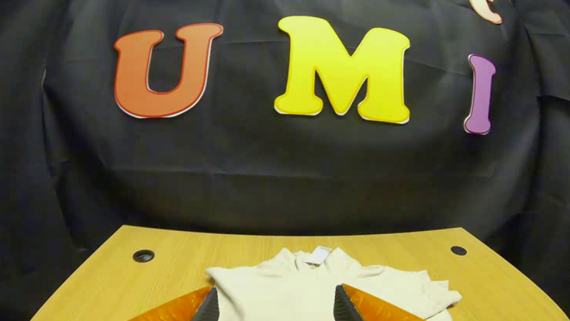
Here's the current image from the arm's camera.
Operator: What is the distance between the camera and the spot at pixel [399, 84] (mm)? No need to be exact.
Robot: 574
Operator: What is the distance between the camera and the wooden table at [112, 283] (mm)? No need to be exact.
Robot: 365
Operator: What is the distance between the camera and the spot at pixel [461, 123] (mm)? No need to be exact.
Robot: 602
Operator: What is the distance between the camera and the spot at pixel [298, 27] (mm)? No need to be exact.
Robot: 536
Operator: What is the distance between the camera and the spot at pixel [413, 95] (mm)? No need to be exact.
Robot: 581
